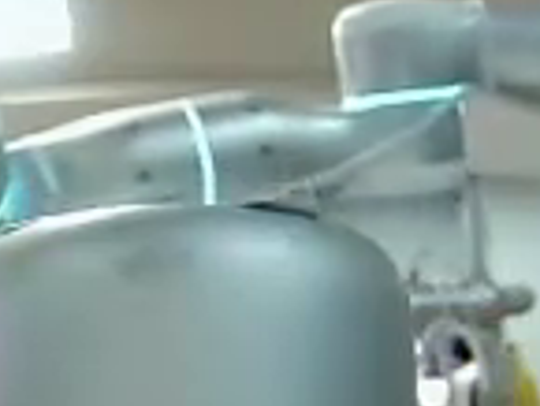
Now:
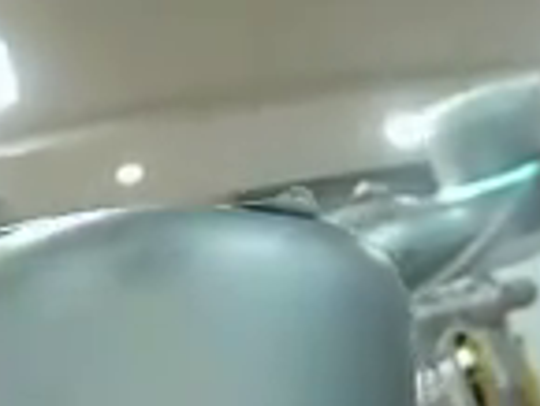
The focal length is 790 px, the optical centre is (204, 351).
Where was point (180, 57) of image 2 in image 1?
[234, 29]
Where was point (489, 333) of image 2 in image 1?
[482, 337]
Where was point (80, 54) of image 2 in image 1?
[135, 10]
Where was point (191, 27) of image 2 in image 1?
[248, 1]
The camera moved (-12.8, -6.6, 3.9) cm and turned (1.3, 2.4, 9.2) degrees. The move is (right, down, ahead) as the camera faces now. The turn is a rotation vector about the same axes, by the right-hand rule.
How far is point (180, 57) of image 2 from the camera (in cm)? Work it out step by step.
Match in image 1: (234, 29)
Lens distortion: too large to triangulate
Depth by eye ≈ 342.1 cm
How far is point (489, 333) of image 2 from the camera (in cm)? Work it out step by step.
Match in image 1: (482, 337)
Lens distortion: too large to triangulate
Depth by eye ≈ 214.3 cm
